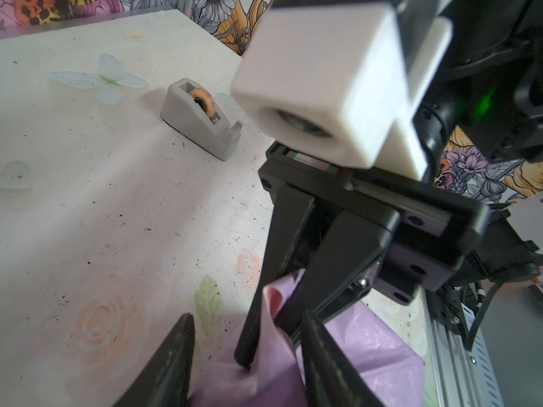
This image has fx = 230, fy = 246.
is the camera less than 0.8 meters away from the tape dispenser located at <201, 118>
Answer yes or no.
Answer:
yes
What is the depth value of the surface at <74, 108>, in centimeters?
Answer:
The depth is 26.6 centimeters.
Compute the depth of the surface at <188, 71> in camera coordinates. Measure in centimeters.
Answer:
Close to 42.4 centimeters.
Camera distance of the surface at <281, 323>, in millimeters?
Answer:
It's 102 millimeters away.
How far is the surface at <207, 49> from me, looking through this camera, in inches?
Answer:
19.9 inches or so.
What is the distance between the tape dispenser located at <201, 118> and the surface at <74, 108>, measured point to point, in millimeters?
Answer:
The distance is about 157 millimeters.
